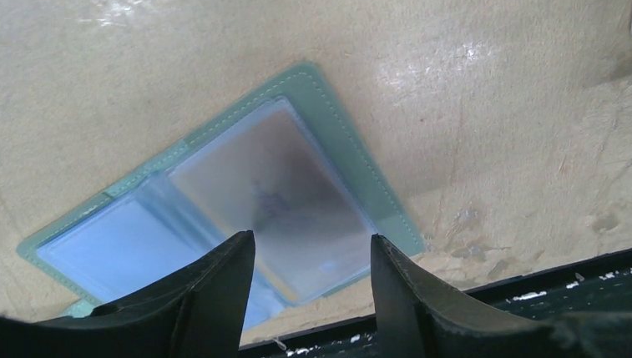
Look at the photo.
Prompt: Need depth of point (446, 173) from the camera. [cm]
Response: About 15.7 centimetres

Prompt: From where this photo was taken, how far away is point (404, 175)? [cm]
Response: About 15.6 centimetres

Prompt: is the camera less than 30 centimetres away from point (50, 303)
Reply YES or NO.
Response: YES

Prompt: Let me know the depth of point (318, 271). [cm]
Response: About 18.3 centimetres

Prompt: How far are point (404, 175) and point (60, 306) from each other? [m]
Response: About 0.189 metres

